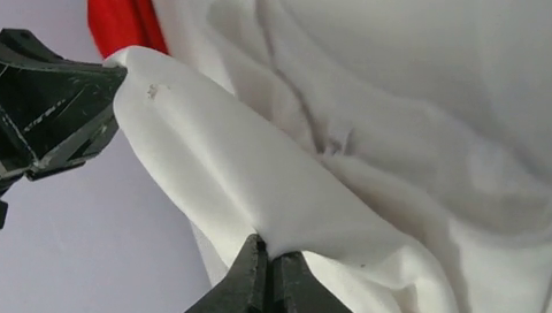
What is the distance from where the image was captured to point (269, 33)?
0.27 meters

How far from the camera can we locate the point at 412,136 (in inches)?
7.32

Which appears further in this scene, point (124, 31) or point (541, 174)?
point (124, 31)

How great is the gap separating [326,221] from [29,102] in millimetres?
235

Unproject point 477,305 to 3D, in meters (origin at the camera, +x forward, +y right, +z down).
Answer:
(0.176, 0.073, 0.054)

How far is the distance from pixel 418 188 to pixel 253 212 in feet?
0.25

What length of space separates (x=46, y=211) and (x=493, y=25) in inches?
32.36

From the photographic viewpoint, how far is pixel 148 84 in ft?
0.63

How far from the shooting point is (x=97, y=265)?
2.840 ft

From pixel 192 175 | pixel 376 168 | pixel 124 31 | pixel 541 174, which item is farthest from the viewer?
pixel 124 31

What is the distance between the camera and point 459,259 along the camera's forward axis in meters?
0.17

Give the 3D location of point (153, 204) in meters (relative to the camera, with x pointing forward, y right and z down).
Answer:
(0.892, -0.221, 0.087)

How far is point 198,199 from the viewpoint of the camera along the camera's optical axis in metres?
0.16

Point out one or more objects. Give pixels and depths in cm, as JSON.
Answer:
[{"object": "cloth", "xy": [381, 163], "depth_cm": 20.7}]

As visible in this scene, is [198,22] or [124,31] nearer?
[198,22]

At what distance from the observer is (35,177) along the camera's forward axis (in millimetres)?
316

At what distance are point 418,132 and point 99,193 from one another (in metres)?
0.76

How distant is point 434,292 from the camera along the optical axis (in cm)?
16.9
